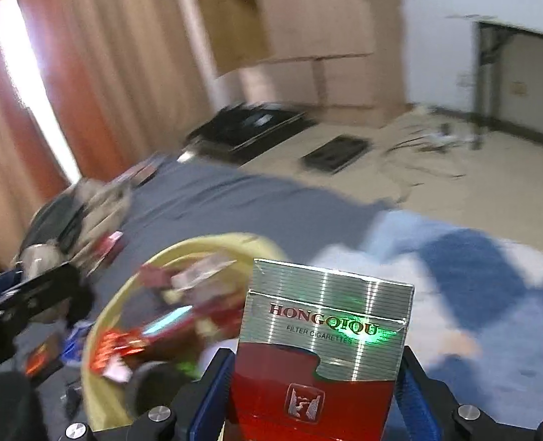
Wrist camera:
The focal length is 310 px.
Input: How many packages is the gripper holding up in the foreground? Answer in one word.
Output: One
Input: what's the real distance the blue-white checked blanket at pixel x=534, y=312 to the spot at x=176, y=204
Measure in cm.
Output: about 52.8cm
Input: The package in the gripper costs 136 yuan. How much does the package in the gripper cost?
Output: 136 yuan
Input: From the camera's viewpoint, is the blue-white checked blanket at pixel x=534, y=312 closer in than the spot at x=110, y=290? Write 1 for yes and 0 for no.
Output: 1
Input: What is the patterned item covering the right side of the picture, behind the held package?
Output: A blue and white checked cloth
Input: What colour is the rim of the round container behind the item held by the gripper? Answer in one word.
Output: Yellow
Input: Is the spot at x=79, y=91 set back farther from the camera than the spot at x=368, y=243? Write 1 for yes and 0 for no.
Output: 1
